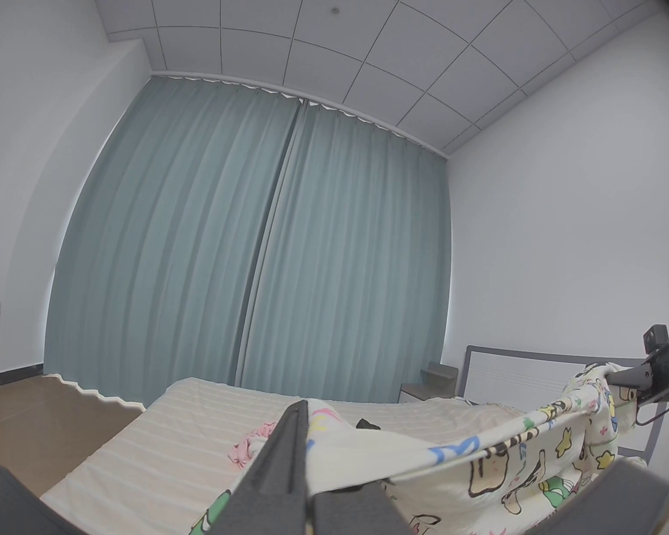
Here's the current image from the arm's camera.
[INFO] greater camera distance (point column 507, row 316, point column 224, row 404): point column 507, row 316
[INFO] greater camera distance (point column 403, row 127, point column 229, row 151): point column 403, row 127
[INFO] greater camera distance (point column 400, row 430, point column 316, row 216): point column 316, row 216
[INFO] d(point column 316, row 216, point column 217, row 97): 1.49 meters
